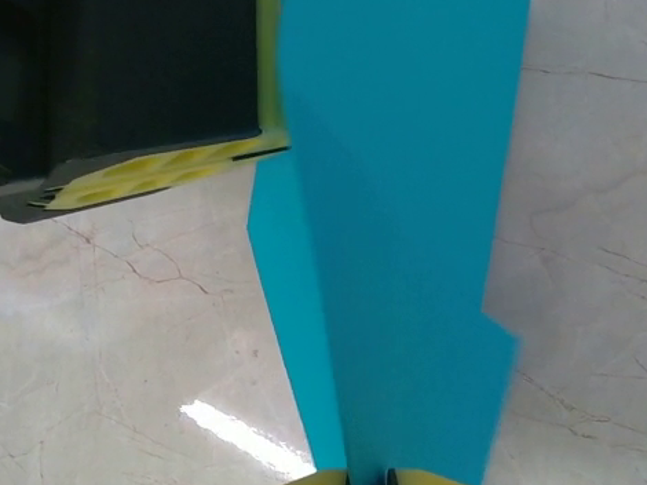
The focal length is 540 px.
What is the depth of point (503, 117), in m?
0.159
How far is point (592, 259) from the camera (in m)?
0.152
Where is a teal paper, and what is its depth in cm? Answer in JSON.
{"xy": [373, 218], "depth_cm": 15.6}
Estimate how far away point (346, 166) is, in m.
0.156
